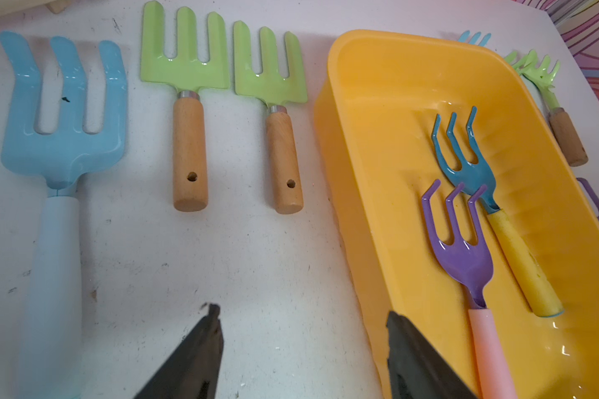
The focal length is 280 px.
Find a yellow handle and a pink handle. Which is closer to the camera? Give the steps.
Yellow handle: at (540, 293), depth: about 27.4 cm
Pink handle: at (498, 389), depth: about 22.5 cm
Depths: 22.5 < 27.4
Answer: pink handle
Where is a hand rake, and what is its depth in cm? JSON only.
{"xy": [61, 154], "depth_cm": 18.0}
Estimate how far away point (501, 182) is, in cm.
32.7
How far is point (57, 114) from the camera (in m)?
0.194
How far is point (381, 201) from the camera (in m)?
0.264
